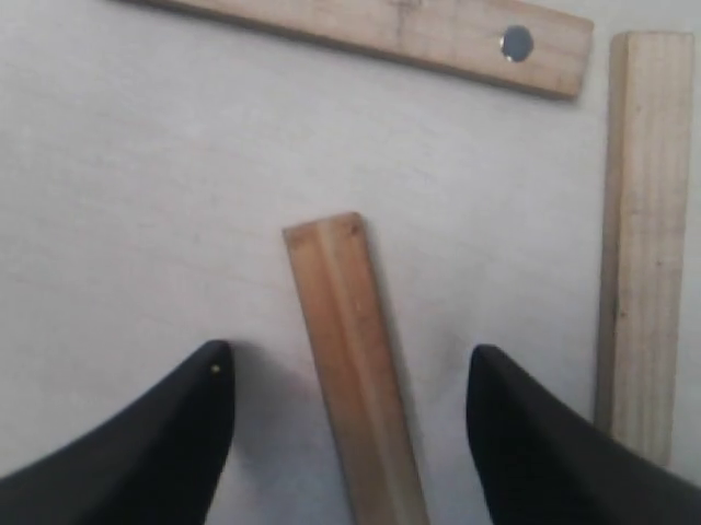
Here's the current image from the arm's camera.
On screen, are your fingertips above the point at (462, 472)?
yes
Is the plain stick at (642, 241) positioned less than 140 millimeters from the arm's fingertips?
yes
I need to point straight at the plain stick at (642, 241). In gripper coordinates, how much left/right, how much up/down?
72 millimeters to the right, then 23 millimeters up
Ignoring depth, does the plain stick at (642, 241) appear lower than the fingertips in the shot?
no
